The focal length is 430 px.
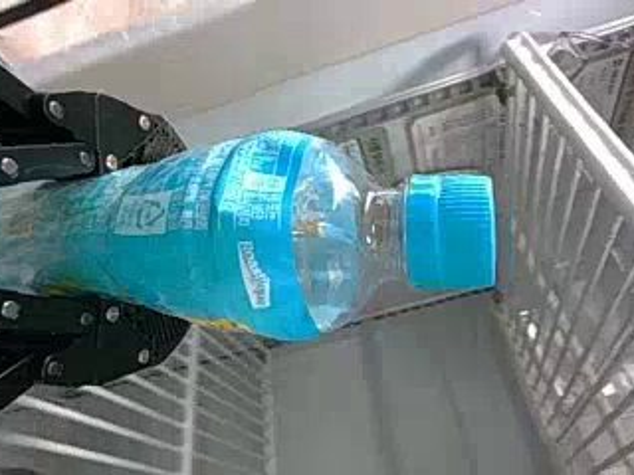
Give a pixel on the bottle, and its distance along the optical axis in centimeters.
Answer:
(254, 238), 10.9 centimeters

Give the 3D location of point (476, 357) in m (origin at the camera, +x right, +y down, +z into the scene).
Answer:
(0.179, 0.134, 0.474)

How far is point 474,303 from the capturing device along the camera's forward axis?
0.49 metres

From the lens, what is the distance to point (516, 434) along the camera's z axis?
42.4 cm

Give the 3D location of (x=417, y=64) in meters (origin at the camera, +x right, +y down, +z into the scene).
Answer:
(0.061, -0.105, 0.257)

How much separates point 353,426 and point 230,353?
163 mm

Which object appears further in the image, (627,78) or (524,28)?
(627,78)

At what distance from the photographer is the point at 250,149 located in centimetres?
12.0

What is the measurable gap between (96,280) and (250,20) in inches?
6.39

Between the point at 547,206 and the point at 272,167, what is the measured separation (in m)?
0.20

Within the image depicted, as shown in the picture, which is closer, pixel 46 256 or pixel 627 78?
pixel 46 256

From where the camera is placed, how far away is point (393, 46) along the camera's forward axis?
24.6cm

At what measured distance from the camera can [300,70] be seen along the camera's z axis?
25.3cm

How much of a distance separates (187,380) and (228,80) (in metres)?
0.23

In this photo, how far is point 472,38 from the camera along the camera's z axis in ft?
0.81

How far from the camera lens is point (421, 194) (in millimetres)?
114

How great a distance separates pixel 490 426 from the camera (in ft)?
1.43

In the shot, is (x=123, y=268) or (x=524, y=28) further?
(x=524, y=28)
